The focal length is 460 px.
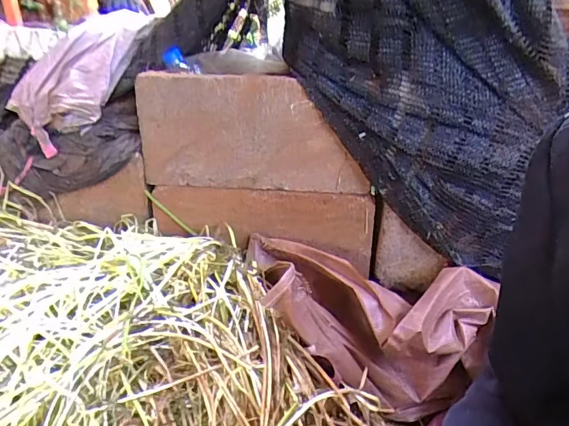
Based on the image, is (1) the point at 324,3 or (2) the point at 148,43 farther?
(2) the point at 148,43

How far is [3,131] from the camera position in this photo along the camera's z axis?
791mm

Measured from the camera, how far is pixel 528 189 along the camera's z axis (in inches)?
10.70

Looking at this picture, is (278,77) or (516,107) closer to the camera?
(516,107)

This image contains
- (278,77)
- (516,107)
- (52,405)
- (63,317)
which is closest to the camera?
(52,405)

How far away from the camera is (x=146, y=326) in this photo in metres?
0.56

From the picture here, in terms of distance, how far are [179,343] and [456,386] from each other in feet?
1.56

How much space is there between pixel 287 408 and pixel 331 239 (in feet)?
1.04

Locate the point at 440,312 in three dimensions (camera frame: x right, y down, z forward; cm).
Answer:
(24.0, 15.3, 69.7)

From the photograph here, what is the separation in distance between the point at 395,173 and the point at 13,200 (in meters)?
0.66

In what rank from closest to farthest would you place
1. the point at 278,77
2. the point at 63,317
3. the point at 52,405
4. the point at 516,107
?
the point at 52,405, the point at 63,317, the point at 516,107, the point at 278,77

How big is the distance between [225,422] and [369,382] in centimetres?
25.6

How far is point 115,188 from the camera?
797mm

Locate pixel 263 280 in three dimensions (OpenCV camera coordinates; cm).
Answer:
(-3.2, 10.2, 69.8)

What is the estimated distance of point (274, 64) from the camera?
0.74 metres

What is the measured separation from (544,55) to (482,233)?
271 mm

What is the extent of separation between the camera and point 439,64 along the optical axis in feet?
2.15

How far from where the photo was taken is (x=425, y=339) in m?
0.66

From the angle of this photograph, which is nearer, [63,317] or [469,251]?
[63,317]

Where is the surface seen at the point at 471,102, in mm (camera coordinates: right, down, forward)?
(274, -161, 661)

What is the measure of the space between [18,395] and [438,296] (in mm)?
562

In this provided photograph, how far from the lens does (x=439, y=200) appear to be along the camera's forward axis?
2.352 feet

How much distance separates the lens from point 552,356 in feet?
0.92
